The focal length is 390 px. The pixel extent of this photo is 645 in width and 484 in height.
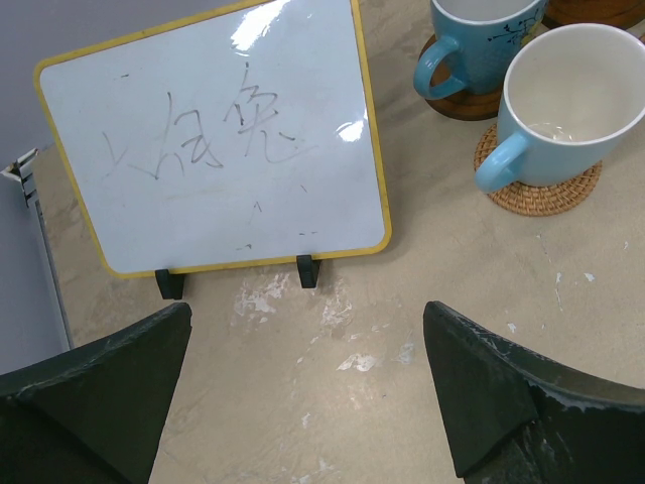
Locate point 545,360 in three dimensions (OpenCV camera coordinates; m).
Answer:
(0.051, 0.027, 0.090)

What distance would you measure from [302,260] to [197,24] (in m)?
0.207

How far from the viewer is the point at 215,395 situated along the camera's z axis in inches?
14.81

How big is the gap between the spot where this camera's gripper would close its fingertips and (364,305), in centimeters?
21.3

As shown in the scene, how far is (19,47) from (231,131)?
1.041 feet

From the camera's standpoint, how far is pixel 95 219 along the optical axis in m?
0.386

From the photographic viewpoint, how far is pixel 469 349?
10.2 centimetres

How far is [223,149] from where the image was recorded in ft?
1.102

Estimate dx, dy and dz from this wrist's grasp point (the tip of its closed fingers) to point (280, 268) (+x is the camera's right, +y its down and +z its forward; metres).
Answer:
(-0.038, -0.002, 0.238)

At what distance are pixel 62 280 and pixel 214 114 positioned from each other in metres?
0.307

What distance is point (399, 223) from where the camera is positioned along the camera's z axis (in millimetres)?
364

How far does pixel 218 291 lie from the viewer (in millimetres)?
400

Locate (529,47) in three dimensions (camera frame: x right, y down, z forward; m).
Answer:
(0.132, -0.129, 0.254)

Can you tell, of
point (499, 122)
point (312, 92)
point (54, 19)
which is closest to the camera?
point (499, 122)

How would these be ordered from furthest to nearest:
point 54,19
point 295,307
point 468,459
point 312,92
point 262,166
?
1. point 54,19
2. point 295,307
3. point 262,166
4. point 312,92
5. point 468,459

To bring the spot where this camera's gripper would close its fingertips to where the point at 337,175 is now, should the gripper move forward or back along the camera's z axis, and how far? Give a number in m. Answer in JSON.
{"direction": "forward", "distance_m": 0.175}

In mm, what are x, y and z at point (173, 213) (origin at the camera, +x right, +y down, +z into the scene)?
(-144, -30, 366)

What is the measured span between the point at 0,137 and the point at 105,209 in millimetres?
278

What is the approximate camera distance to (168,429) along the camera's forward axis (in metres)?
0.383

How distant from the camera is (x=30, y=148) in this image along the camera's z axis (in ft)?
1.802

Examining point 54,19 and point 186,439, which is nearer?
point 186,439

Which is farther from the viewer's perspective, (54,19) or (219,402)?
(54,19)

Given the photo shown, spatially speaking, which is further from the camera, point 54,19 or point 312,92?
point 54,19

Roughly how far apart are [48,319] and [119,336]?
477 millimetres

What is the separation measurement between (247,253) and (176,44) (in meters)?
0.183

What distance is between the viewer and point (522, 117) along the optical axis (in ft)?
1.025

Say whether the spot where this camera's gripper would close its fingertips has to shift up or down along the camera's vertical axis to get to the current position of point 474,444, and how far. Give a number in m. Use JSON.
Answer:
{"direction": "down", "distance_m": 0.026}
